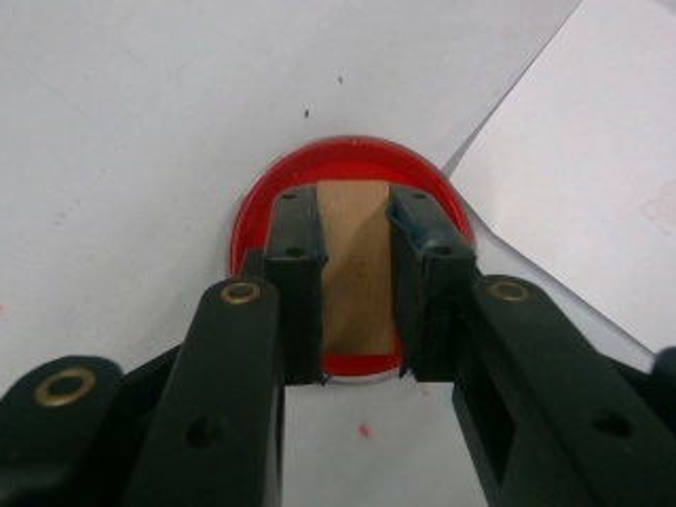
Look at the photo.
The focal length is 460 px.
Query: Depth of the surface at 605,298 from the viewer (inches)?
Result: 6.1 in
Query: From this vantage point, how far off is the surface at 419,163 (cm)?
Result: 14.8 cm
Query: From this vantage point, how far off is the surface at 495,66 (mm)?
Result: 168 mm
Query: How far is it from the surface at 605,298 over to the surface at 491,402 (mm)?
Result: 100 mm
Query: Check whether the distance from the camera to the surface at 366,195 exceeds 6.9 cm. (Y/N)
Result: Y
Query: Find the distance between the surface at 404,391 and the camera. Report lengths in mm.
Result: 151 mm
